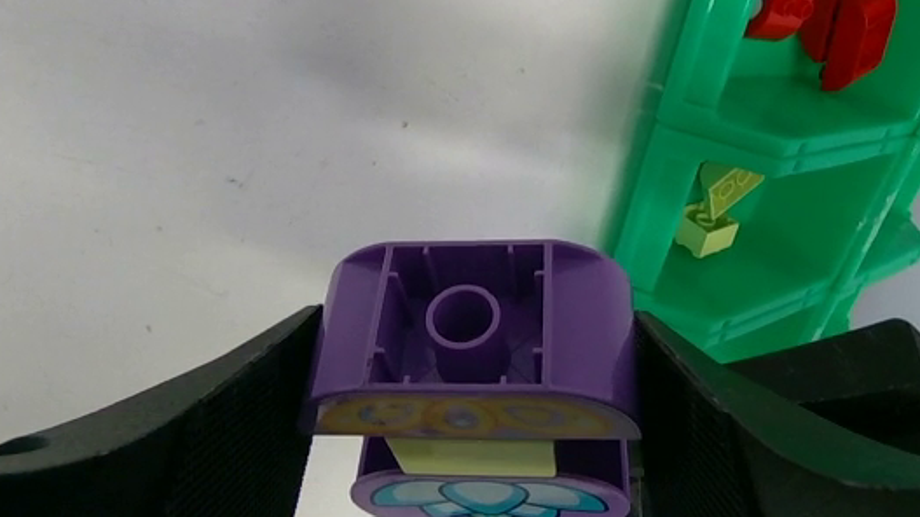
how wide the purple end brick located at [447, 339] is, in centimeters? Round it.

4cm

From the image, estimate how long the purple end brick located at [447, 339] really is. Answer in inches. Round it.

Probably 2in.

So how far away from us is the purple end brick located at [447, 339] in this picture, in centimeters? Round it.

Close to 13cm.

